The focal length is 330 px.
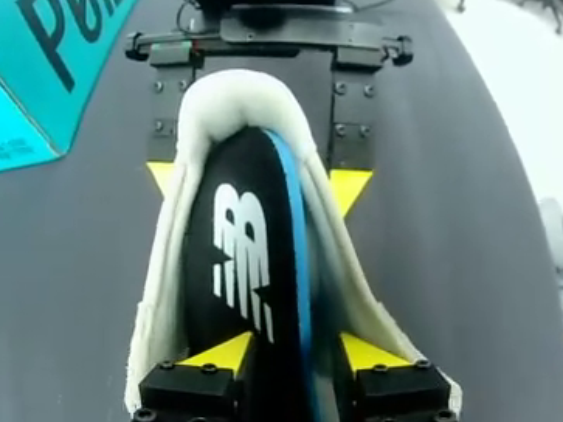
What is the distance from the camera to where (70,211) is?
0.213 meters

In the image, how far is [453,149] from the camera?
0.771 feet

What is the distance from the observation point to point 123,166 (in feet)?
0.748

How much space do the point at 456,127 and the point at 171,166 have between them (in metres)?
0.227

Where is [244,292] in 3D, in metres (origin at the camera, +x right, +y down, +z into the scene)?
(-0.013, 0.029, 0.114)

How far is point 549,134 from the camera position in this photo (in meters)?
1.212

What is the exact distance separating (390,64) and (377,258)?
18.9 centimetres

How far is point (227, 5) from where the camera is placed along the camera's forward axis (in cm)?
13.1

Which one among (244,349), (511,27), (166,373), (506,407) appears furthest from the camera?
(511,27)

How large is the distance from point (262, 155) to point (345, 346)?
0.072 metres

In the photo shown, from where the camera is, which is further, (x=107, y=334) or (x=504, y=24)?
(x=504, y=24)

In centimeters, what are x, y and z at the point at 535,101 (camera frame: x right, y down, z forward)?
(136.1, -59.4, 130.0)

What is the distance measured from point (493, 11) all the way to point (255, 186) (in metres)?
2.609

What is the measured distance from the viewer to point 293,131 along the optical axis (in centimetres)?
11.4

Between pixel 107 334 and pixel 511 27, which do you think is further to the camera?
pixel 511 27

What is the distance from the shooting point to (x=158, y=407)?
69 millimetres

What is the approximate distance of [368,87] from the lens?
0.146 metres

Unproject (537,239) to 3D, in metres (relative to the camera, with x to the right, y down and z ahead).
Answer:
(0.203, 0.023, 0.202)

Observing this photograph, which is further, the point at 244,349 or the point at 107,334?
the point at 107,334

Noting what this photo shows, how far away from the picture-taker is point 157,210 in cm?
21.3

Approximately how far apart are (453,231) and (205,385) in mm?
194

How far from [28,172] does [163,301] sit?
226mm

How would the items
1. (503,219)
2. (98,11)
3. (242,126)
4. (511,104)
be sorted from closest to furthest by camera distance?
1. (242,126)
2. (503,219)
3. (98,11)
4. (511,104)
